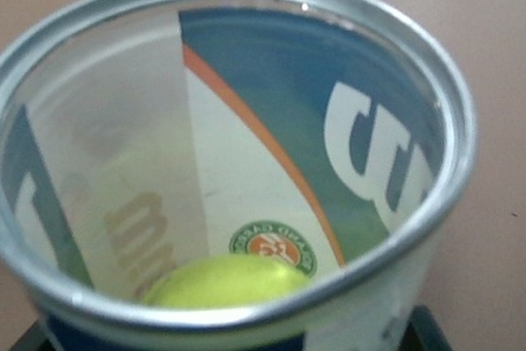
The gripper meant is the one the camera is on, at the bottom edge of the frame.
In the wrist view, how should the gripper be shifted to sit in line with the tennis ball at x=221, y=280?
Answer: left by 0.4 inches, then up by 0.3 inches
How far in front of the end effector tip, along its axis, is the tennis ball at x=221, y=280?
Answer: 1.1 inches
